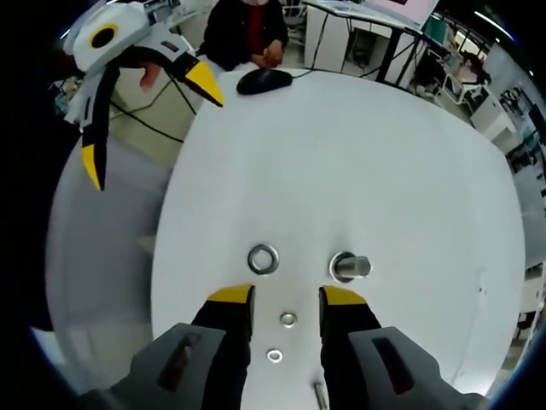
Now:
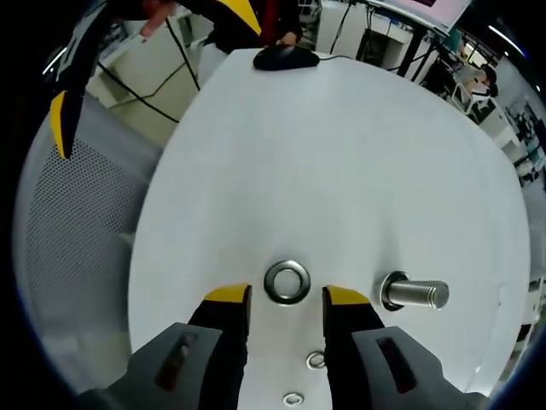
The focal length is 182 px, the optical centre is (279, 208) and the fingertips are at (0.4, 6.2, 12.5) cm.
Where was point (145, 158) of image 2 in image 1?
[156, 177]
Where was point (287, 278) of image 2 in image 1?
[262, 256]
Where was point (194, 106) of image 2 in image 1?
[192, 130]
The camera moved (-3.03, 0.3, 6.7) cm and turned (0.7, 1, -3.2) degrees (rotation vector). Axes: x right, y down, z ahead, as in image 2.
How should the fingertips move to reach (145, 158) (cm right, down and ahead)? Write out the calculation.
Match in image 1: (156, 177)
Lens distortion: too large to triangulate
Estimated depth ≈ 16.3 cm
Right of the camera ≈ -15.6 cm
Down from the camera ≈ -5.9 cm
Offset = (right, down, depth) − fingertips = (-15.6, -5.9, 16.3) − (0.4, 6.2, 12.5) = (-16.0, -12.1, 3.8) cm
Is that point where the fingertips would close? no
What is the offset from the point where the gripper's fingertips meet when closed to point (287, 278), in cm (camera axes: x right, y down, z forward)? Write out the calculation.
Match in image 1: (262, 256)
Lens distortion: small
With the camera's turn undone = (262, 256) rotated by (-0.7, -1, 3.2) degrees = (256, 257)
Shift in x = 256 − 287 = -31 px
Pixels from centre = 256 − 279 = -23 px
Depth = (focal length × move right − pixels from centre × move ahead) / shift = (182 × (-3.03) − (-23) × 6.7) / (-31) = (-551.46 − (-154.1)) / (-31) = -397.36 / (-31) = 12.8 cm
Right of the camera ≈ 0.7 cm
Down from the camera ≈ 5.2 cm
Offset = (right, down, depth) − fingertips = (0.7, 5.2, 12.8) − (0.4, 6.2, 12.5) = (0.3, -1.0, 0.3) cm
Is that point where the fingertips would close? yes
